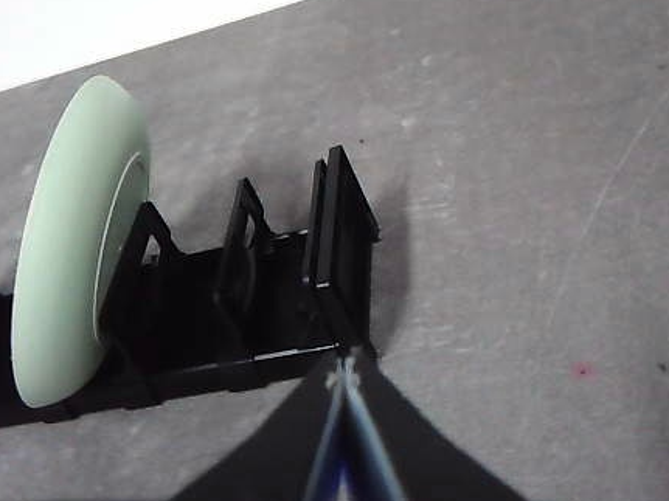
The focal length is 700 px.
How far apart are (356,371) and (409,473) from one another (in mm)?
34

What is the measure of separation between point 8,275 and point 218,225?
0.651 ft

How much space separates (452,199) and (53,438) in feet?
1.005

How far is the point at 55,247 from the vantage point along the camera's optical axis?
1.098ft

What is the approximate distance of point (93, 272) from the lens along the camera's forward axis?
14.46 inches

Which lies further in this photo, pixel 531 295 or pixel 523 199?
pixel 523 199

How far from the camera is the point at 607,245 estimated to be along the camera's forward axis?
16.02 inches

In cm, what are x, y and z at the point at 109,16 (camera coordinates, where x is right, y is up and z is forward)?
(-26.5, 27.7, 82.6)

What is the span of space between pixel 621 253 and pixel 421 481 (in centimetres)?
35.2

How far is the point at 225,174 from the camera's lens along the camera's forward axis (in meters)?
0.600

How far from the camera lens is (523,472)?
0.336m

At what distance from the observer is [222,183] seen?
59.2cm

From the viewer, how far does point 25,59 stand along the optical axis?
0.877 meters

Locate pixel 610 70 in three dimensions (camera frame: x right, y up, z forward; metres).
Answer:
(0.204, 0.133, 0.512)

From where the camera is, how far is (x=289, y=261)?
48.2 centimetres

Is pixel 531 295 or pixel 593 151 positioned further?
pixel 593 151

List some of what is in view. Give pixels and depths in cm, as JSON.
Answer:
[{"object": "green plate", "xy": [81, 239], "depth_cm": 34.8}]

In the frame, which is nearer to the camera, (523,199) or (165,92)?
(523,199)
